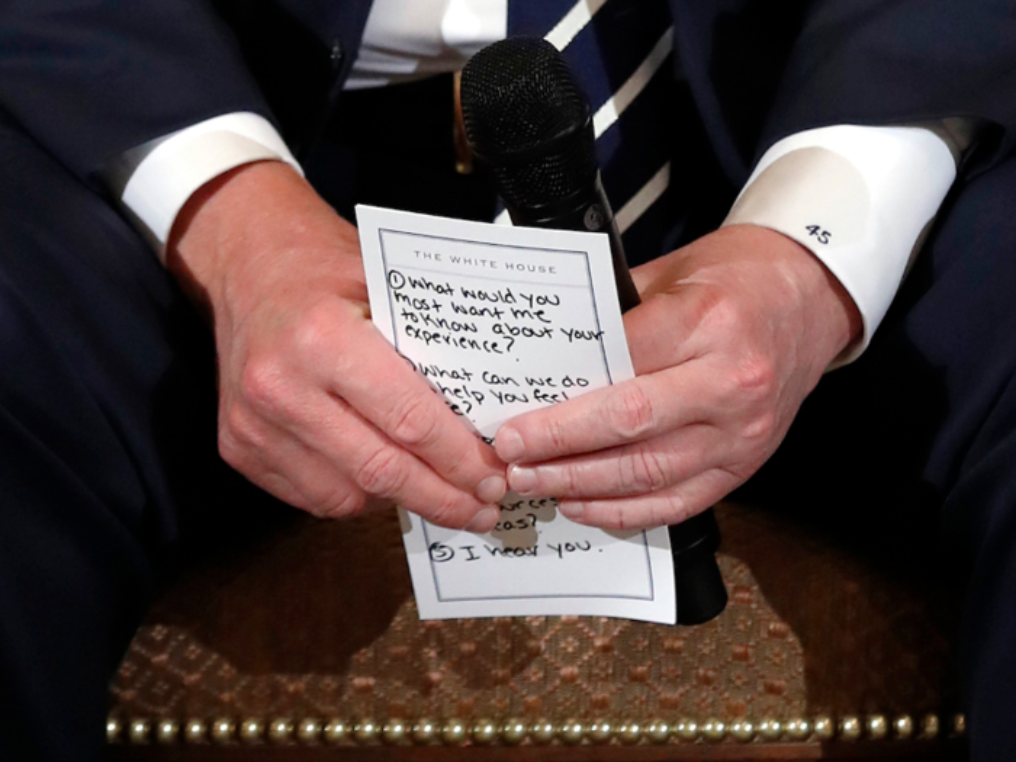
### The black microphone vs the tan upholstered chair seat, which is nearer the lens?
The black microphone.

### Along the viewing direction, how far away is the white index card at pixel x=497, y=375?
Approximately 639 millimetres.

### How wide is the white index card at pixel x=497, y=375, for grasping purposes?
Approximately 107 millimetres.

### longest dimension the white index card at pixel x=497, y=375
Approximately 163 millimetres.

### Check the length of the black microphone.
Approximately 231 millimetres.

